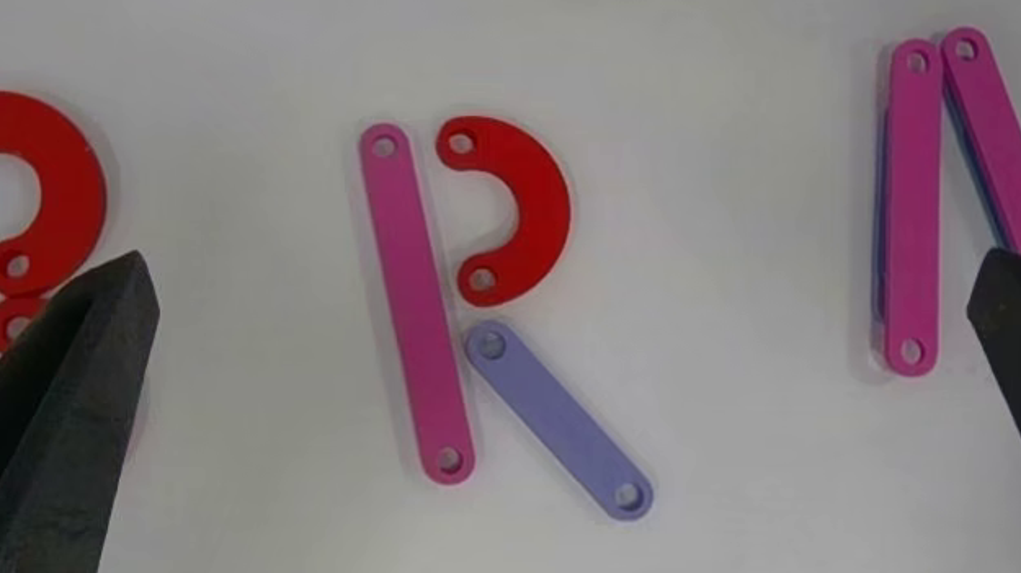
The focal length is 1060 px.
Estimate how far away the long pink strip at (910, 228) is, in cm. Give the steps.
Real size ~ 13.0 cm
Endpoints: (909, 374), (913, 41)
Apparent size = sqrt((913 - 909)**2 + (374 - 41)**2) = 333 px
Distance from the camera = focal length * real size / apparent size = 1060 * 13.0 / 333 = 41.4 cm
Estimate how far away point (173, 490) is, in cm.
35.2
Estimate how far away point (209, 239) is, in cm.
36.6
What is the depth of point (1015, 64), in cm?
42.2
